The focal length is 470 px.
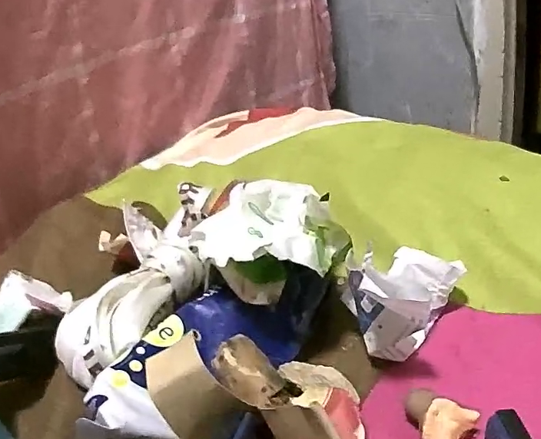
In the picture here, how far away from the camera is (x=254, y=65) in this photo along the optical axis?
1.735 ft

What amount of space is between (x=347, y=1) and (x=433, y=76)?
0.579 feet

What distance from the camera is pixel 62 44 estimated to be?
1.120ft

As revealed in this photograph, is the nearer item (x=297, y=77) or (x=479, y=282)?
(x=479, y=282)

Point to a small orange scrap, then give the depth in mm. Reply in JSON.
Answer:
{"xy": [447, 425], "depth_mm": 114}

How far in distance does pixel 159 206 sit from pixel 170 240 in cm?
11.0

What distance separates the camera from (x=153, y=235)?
0.20 metres

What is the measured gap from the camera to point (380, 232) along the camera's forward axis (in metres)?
0.22

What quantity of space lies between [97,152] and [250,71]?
0.689ft

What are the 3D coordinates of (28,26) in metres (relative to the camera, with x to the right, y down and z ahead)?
(-0.193, -0.154, 0.312)

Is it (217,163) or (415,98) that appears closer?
(217,163)

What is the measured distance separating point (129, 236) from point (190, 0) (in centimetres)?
32.9

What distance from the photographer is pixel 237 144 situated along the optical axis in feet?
1.17

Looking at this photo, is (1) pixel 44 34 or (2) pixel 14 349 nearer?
(2) pixel 14 349

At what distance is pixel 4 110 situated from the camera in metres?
0.32

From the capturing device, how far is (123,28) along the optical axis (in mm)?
384

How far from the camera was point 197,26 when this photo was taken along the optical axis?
44.9 centimetres

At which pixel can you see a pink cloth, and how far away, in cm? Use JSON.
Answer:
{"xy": [63, 37], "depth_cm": 34.0}

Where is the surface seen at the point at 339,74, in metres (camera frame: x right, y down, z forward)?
(0.103, -0.237, 0.740)
